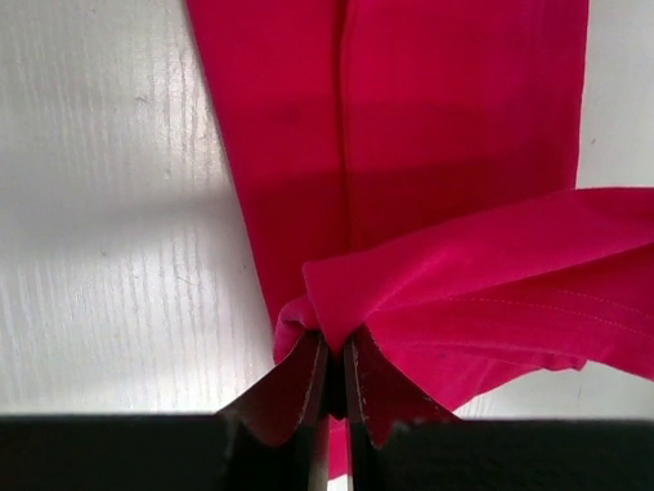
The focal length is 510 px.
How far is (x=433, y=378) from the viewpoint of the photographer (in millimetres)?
227

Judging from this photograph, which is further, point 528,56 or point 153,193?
point 528,56

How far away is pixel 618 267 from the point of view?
0.19 metres

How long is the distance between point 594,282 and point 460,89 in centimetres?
9.4

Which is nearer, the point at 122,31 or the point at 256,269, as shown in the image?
the point at 122,31

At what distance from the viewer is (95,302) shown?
0.626 feet

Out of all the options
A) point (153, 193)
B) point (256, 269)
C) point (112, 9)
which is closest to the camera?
point (112, 9)

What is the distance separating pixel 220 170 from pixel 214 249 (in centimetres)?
3.1

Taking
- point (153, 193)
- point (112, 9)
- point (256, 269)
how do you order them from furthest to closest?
point (256, 269), point (153, 193), point (112, 9)

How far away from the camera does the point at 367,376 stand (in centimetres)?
9.7

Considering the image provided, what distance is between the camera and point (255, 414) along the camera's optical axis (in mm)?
78

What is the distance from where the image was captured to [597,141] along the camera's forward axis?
277mm

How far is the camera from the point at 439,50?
20.6 cm

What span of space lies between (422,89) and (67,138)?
13.2 centimetres

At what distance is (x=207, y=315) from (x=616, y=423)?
18.9 centimetres

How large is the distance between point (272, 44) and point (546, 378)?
0.854ft

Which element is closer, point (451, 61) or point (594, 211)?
point (594, 211)

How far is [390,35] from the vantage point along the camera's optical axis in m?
0.20

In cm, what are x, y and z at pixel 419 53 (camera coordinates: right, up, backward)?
(3.6, 7.5, -20.3)

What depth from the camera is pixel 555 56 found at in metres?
0.23

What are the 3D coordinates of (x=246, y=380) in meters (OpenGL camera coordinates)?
(-0.036, -0.060, -0.227)

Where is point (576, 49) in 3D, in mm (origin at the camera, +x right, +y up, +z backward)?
(117, 92, -242)

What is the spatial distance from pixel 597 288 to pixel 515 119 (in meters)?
0.09
